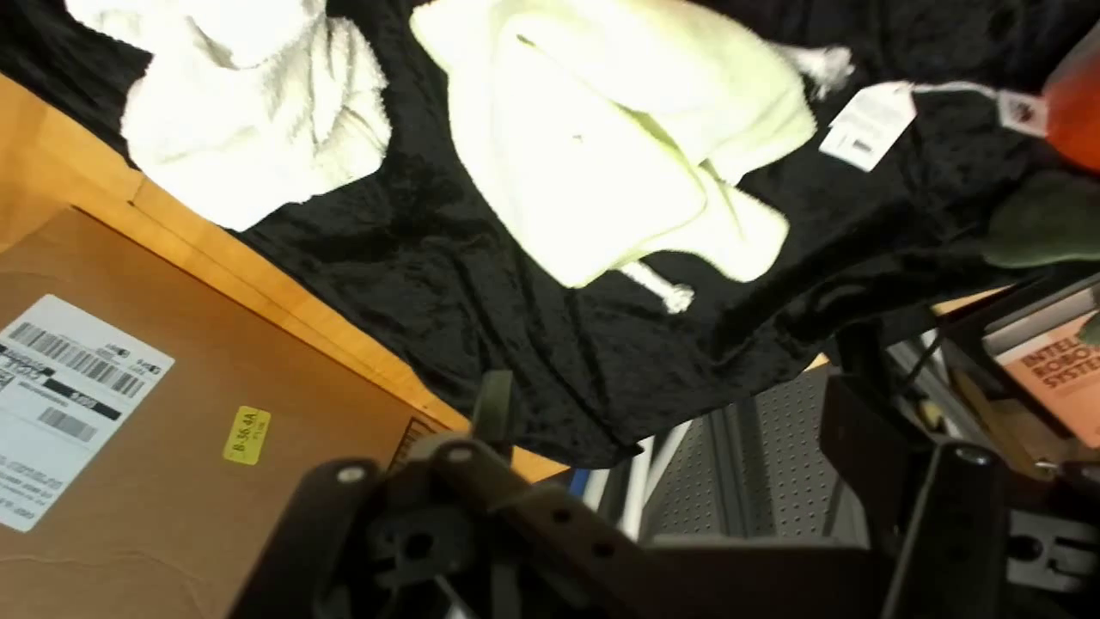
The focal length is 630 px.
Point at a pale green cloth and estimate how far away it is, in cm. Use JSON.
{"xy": [584, 145], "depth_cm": 32.6}
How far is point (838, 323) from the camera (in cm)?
41.7
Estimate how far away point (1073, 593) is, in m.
0.112
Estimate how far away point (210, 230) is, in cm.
52.5
